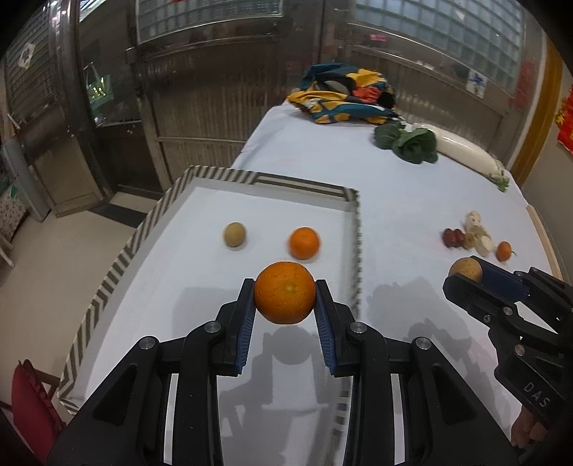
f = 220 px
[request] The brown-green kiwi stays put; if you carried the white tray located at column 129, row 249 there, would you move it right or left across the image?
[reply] right
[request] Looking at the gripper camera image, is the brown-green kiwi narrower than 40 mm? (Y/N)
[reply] Y
